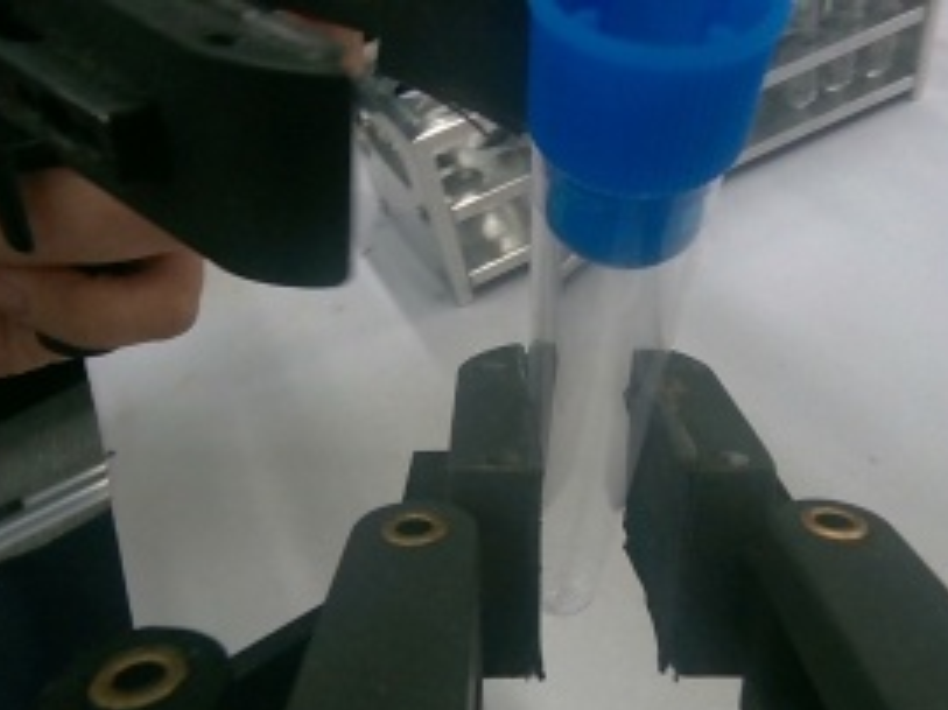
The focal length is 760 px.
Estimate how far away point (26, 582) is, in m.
0.31
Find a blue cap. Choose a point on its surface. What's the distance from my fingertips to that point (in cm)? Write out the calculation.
Where the fingertips would meet: at (583, 463), depth ≈ 11.2 cm
Blue cap: at (645, 64), depth ≈ 4.2 cm
Ahead = object depth - fingertip depth = 4.2 - 11.2 = -7.0 cm
Right of the fingertips ≈ -0.2 cm
Down from the fingertips ≈ -2.6 cm
Total distance = sqrt(ahead^2 + right^2 + down^2) = sqrt((-7.0)^2 + (-0.2)^2 + (-2.6)^2) = 7.5 cm
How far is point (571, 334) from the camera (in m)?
0.06
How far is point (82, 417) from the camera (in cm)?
131.1
